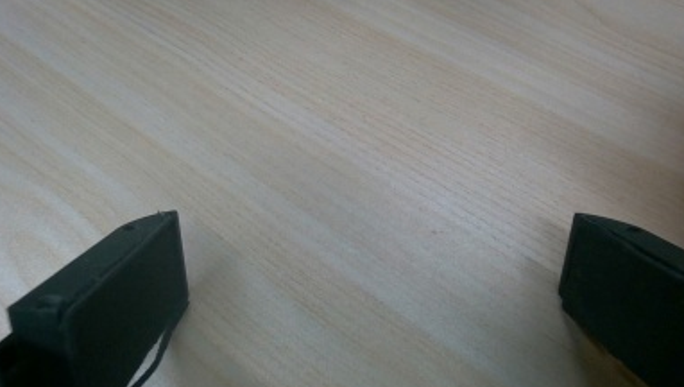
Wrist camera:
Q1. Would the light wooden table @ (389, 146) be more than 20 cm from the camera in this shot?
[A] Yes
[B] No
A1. B

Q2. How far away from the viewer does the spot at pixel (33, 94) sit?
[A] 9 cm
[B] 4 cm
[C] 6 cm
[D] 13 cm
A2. D

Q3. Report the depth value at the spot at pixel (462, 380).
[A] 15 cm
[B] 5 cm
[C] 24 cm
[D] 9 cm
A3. D

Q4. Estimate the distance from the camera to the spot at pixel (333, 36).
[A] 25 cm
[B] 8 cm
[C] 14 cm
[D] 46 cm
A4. C

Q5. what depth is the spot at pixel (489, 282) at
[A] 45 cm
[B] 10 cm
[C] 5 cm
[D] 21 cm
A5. B

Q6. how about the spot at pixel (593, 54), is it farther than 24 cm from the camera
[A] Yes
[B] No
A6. B

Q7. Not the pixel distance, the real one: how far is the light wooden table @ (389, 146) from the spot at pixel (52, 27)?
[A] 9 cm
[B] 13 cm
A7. B

